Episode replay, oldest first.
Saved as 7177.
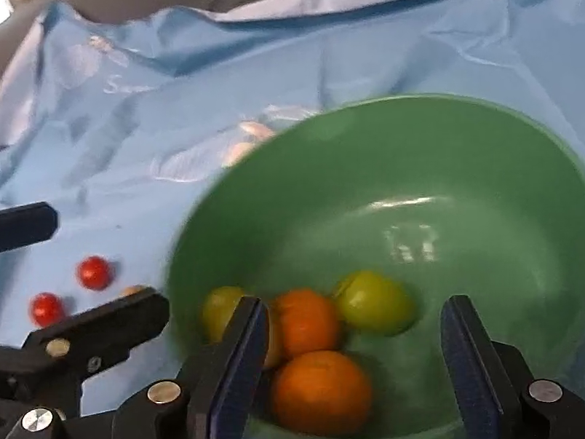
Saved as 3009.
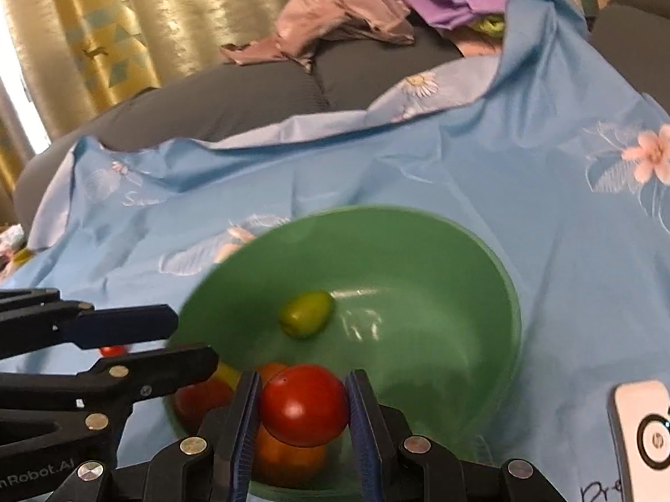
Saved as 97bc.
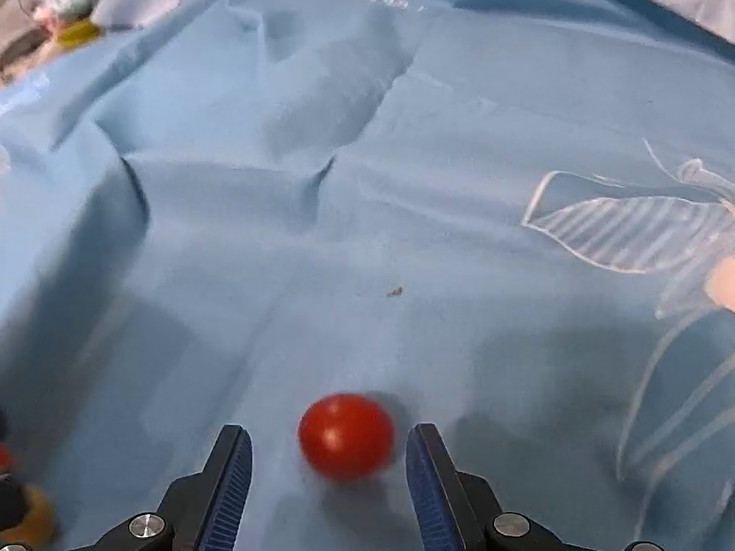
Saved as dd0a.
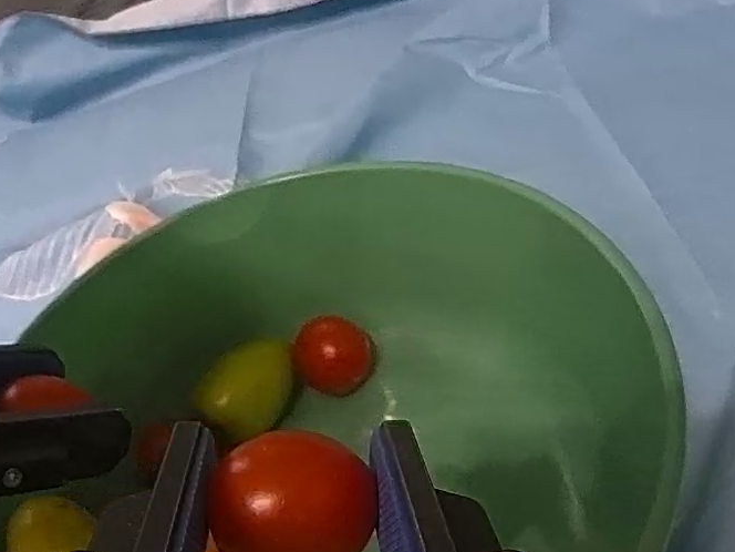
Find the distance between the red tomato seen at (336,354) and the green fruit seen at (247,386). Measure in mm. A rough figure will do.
35 millimetres

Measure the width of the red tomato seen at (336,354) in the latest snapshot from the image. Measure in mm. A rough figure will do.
31 millimetres

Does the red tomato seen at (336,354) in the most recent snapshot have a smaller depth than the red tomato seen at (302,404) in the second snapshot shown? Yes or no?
No

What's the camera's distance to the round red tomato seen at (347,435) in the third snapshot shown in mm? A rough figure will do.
133 millimetres

